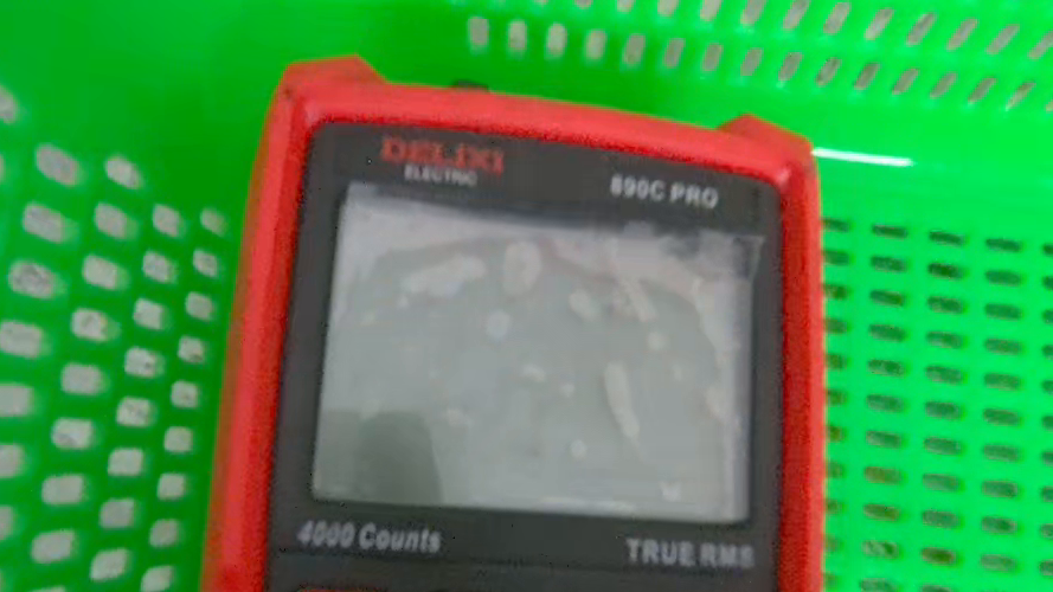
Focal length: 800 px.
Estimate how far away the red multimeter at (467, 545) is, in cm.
9.7
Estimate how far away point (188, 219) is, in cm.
12.5
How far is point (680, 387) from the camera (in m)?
0.102
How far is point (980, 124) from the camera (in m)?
0.147
